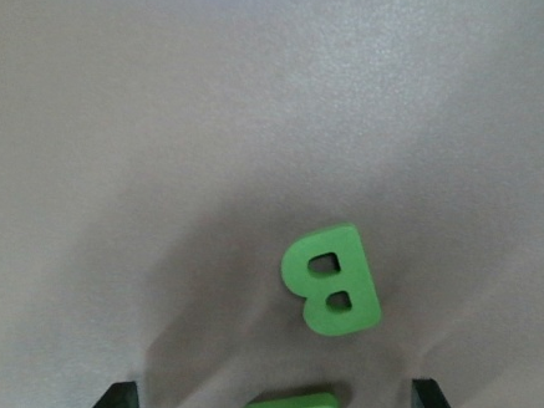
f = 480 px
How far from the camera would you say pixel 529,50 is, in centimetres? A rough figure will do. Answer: That's 13 cm.
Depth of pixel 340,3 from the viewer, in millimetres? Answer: It's roughly 139 mm from the lens.
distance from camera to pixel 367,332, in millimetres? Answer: The camera is 147 mm from pixel 367,332.
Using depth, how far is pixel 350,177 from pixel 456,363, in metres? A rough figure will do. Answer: Roughly 0.07 m in a straight line.
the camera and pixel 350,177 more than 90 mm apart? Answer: Yes.
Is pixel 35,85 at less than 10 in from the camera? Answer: Yes.
